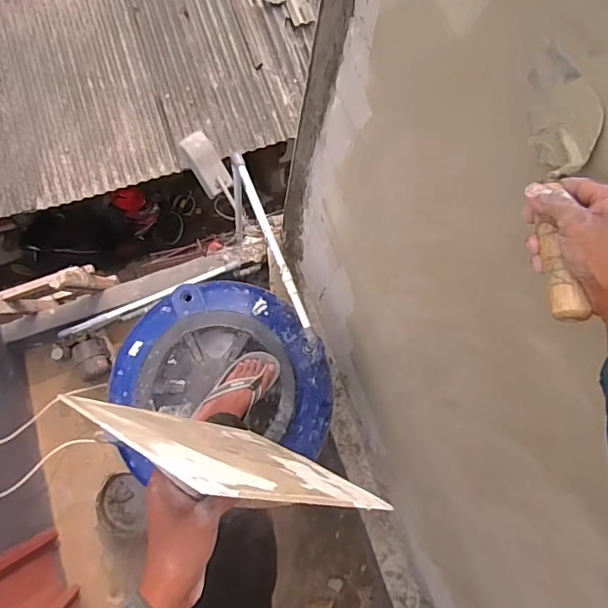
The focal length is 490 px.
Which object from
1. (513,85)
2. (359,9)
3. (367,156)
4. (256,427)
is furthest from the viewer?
(256,427)

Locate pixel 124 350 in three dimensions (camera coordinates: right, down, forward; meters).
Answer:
(-0.531, 0.131, 1.422)

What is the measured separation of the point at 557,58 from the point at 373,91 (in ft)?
1.431

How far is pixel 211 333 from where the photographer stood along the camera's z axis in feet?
4.631

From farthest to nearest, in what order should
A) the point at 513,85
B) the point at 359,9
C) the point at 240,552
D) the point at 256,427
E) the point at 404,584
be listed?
the point at 404,584 → the point at 256,427 → the point at 359,9 → the point at 240,552 → the point at 513,85

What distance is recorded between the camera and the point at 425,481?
1389 millimetres

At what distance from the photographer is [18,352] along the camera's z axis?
6.484ft

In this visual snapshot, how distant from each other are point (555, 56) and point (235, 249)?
1.725m

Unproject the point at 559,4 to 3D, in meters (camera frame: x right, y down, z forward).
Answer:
(0.238, -0.283, 0.456)

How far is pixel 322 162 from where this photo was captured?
4.230 ft

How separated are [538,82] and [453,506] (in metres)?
1.003

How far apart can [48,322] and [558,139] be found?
1.985 m

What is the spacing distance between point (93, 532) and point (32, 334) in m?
0.817

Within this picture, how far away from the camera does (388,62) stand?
0.793 meters

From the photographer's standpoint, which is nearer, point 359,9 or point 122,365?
point 359,9

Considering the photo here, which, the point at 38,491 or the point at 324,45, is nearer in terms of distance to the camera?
the point at 324,45

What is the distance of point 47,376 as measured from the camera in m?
2.043

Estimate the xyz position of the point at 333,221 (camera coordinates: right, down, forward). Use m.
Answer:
(0.079, -0.236, 1.374)

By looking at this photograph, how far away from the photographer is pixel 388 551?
1.934m

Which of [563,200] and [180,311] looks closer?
[563,200]

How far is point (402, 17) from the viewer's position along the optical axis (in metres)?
0.704

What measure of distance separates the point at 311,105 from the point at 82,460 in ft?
5.286

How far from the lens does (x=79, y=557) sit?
197.9 centimetres
